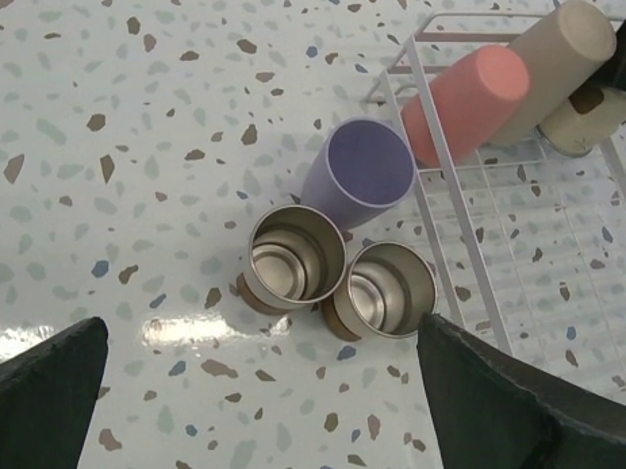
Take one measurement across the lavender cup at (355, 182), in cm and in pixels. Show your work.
Physical size ≈ 8.9 cm
Opposite edges: (332, 219), (391, 129)
Apparent size = √((391 − 332)² + (219 − 129)²) = 108 px
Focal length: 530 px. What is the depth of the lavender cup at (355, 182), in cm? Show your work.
Distance from the camera = focal length × physical size ÷ apparent size = 530 × 8.9 ÷ 108 = 43.7 cm
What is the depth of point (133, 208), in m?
0.46
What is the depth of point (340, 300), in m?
0.42
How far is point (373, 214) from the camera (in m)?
0.42
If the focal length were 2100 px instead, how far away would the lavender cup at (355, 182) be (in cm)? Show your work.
Distance from the camera = focal length × physical size ÷ apparent size = 2100 × 8.9 ÷ 108 = 173.1 cm
